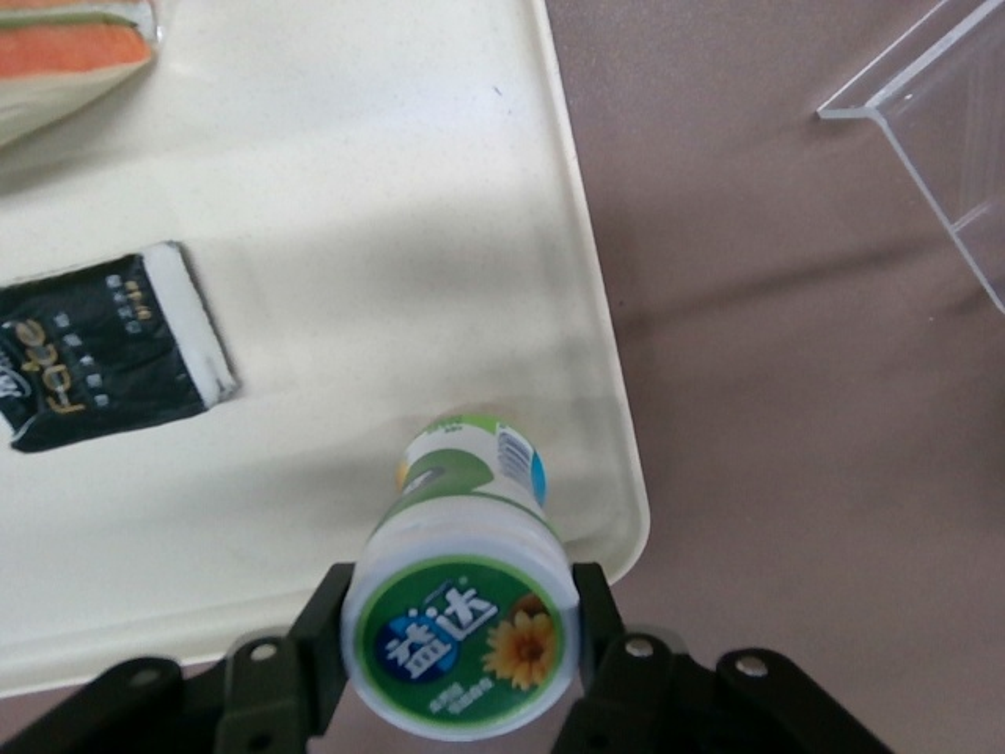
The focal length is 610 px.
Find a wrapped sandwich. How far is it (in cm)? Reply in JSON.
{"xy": [71, 40], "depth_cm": 15.7}
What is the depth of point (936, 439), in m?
0.220
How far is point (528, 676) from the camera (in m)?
0.135
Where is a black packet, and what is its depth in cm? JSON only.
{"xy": [104, 365], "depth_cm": 18.7}
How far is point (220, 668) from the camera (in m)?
0.104
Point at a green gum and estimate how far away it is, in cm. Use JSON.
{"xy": [462, 613], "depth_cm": 13.0}
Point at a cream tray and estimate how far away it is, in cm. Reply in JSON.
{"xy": [377, 236], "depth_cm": 19.9}
